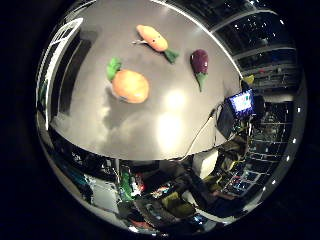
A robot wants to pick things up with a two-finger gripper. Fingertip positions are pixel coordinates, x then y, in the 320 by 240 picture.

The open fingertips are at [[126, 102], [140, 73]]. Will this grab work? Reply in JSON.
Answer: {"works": true}

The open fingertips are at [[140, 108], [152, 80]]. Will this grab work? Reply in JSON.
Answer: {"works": false, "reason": "slips"}

